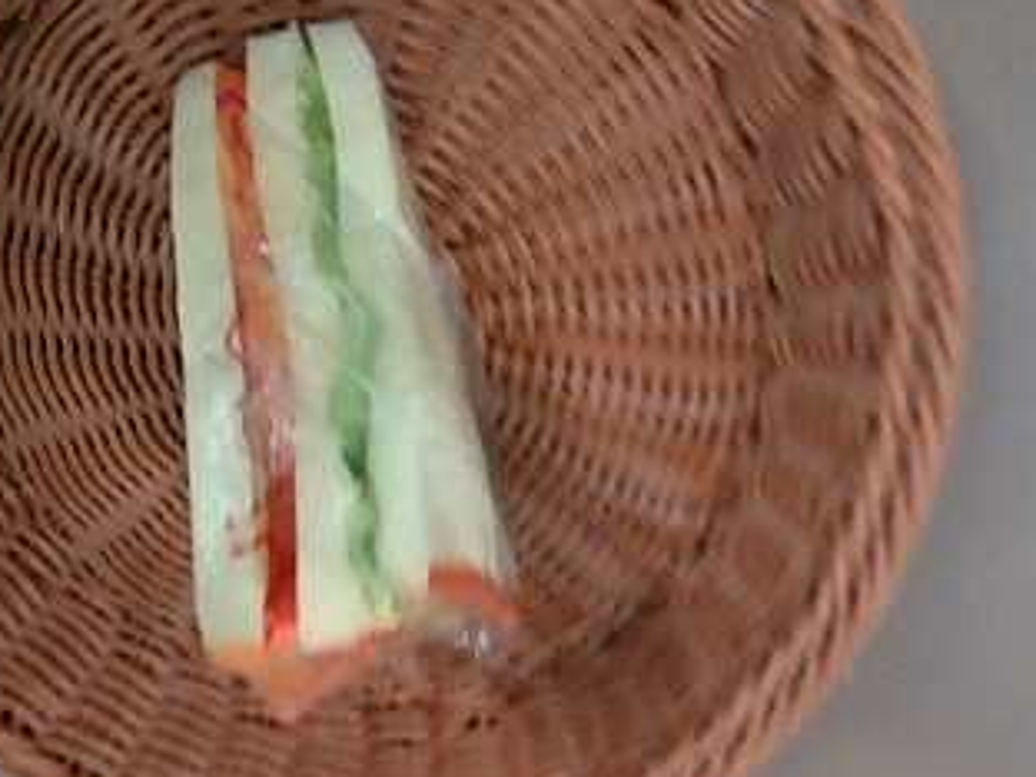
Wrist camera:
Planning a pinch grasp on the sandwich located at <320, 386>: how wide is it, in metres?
Approximately 0.06 m.
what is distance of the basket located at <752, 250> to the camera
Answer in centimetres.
Approximately 31 cm.
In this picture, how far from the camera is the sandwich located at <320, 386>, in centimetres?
Approximately 25 cm.
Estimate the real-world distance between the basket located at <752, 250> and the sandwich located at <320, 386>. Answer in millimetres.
Approximately 122 mm.
